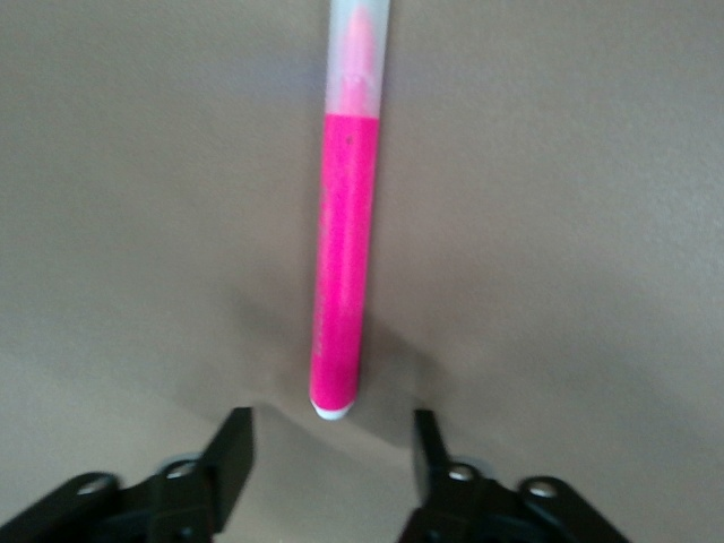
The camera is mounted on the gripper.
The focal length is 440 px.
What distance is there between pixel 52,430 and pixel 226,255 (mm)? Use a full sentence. Between pixel 52,430 and pixel 226,255, the distance is 114 millimeters.
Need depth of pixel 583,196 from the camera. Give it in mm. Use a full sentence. The distance from the camera to pixel 583,196 comes out to 125 millimeters.
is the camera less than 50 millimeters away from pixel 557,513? No
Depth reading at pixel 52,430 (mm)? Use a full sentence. Pixel 52,430 has a depth from the camera of 178 millimeters.
